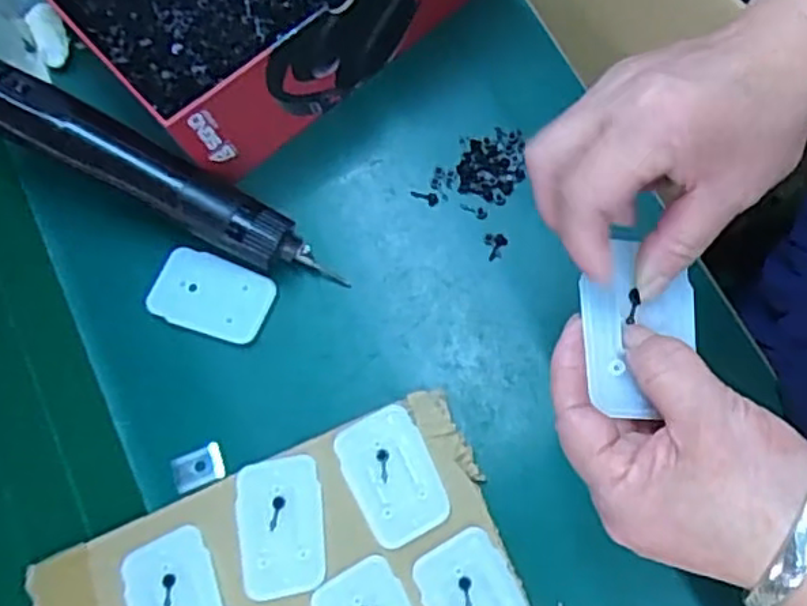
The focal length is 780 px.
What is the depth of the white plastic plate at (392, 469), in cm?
43.4
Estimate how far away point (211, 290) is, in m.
0.469
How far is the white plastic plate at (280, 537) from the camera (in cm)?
42.4
